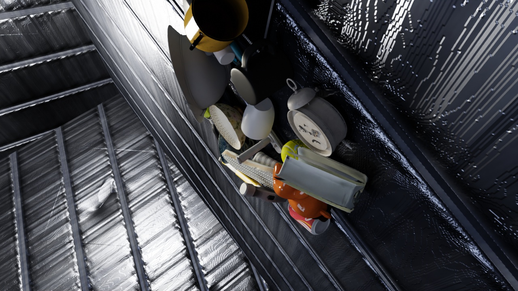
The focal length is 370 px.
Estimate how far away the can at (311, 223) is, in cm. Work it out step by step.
Edges: (287, 208), (329, 224)
Physical size ≈ 11.4 cm
Apparent size = √((329 − 287)² + (224 − 208)²) = 45 px
Depth = focal length × physical size ÷ apparent size = 370 × 11.4 ÷ 45 = 93.7 cm
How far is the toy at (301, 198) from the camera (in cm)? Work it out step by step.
Edges: (273, 167), (330, 218)
Physical size ≈ 17.5 cm
Apparent size = √((330 − 273)² + (218 − 167)²) = 76 px
Depth = focal length × physical size ÷ apparent size = 370 × 17.5 ÷ 76 = 85.2 cm
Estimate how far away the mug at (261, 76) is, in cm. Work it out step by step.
Edges: (234, 87), (283, 53)
Physical size ≈ 10.8 cm
Apparent size = √((283 − 234)² + (87 − 53)²) = 60 px
Depth = focal length × physical size ÷ apparent size = 370 × 10.8 ÷ 60 = 66.6 cm
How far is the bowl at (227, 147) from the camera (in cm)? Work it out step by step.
Edges: (218, 135), (241, 152)
Physical size ≈ 8.7 cm
Apparent size = √((241 − 218)² + (152 − 135)²) = 29 px
Depth = focal length × physical size ÷ apparent size = 370 × 8.7 ÷ 29 = 111.0 cm
